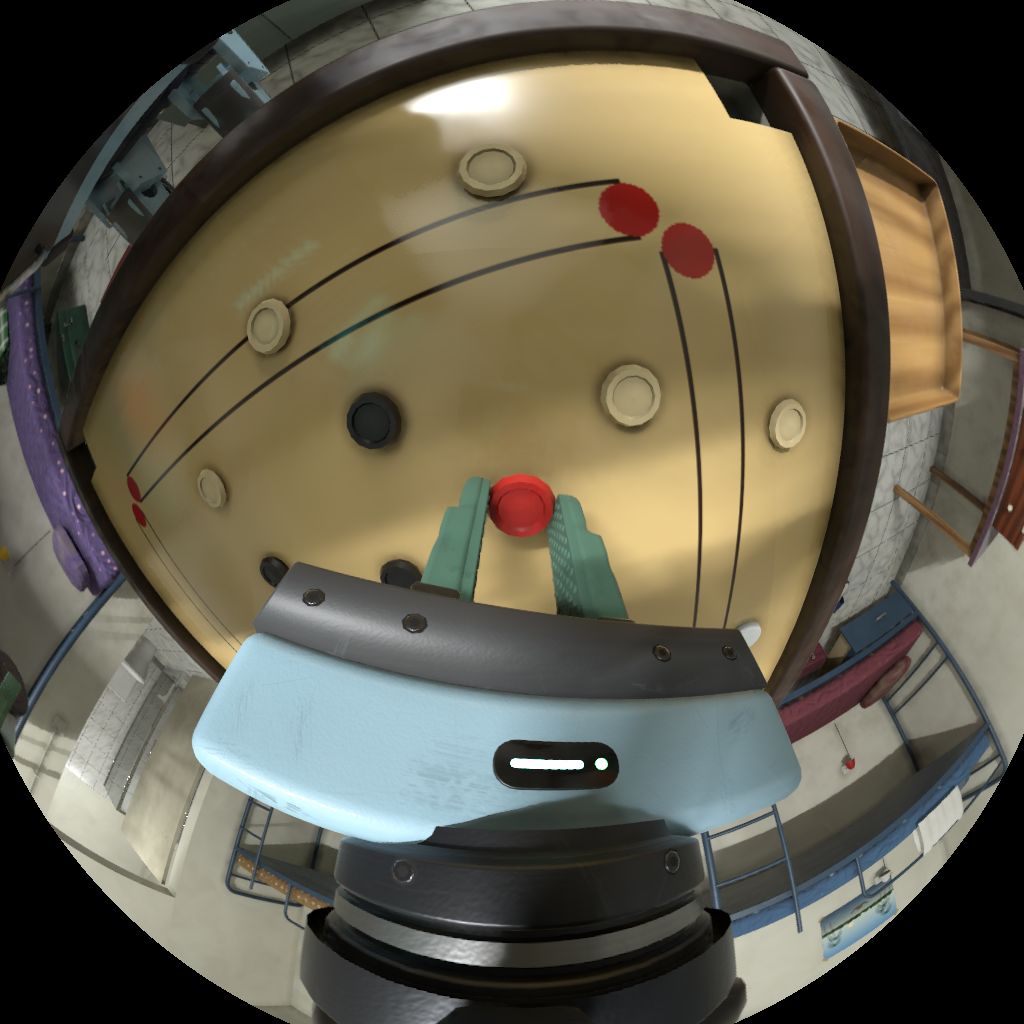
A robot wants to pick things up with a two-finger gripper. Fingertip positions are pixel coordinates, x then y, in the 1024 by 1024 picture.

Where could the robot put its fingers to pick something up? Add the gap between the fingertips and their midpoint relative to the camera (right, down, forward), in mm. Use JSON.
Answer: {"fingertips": [[273, 372], [275, 280]], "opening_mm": 52, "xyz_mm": [-128, -100, 129]}

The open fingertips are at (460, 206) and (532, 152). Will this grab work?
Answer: Yes

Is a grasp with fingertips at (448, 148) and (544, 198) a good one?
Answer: Yes

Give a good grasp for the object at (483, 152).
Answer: [[438, 213], [545, 142]]

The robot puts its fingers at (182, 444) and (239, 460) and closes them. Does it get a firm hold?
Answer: No

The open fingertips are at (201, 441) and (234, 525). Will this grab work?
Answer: Yes

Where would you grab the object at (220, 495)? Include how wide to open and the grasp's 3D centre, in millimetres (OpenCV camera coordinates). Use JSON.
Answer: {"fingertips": [[199, 457], [231, 514]], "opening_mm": 51, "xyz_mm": [-218, -19, 179]}

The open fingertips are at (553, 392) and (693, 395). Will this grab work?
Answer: Yes

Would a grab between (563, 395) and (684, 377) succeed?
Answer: Yes

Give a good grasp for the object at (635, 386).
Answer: [[600, 437], [655, 349]]

